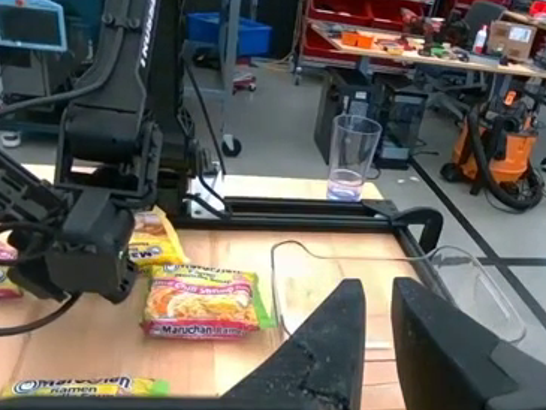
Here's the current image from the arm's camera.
Q: Need depth of point (69, 322) from the camera. Use cm.
A: 55.5
Q: Need depth of point (343, 211) from the camera. Use cm.
A: 82.0
Q: Need depth of point (29, 44) from the camera. Use cm.
A: 231.0
Q: Need depth of point (198, 192) from the camera. Use cm.
A: 77.1
Q: Need depth of point (244, 35) from the camera. Use cm.
A: 407.3
Q: Need depth of point (214, 291) from the camera. Use cm.
A: 58.0
Q: Check whether the distance from the camera to point (412, 204) is below 400 centimeters.
A: Yes.
Q: Measure point (412, 204) to point (69, 322), straight line. Use cm.
A: 244.3
